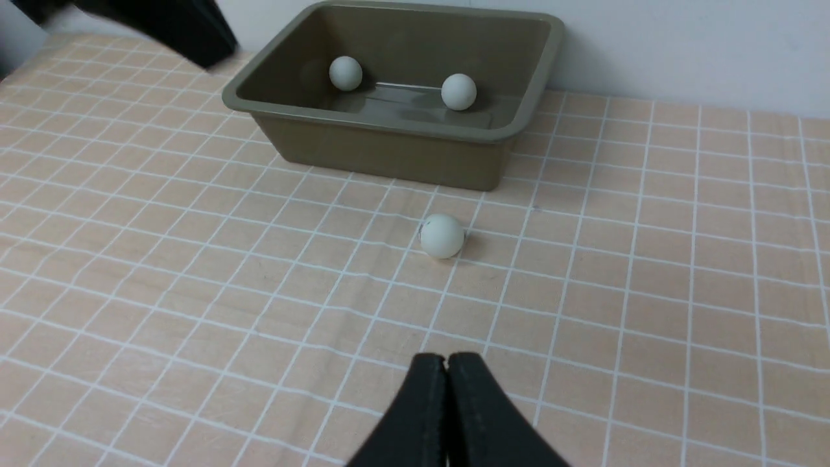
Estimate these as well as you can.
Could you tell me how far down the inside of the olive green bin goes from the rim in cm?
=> 8.9
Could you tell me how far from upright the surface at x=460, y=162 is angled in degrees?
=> 16
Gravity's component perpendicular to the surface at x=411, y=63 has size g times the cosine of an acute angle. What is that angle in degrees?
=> 85
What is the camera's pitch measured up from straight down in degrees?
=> 46
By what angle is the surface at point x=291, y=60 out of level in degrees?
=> 77
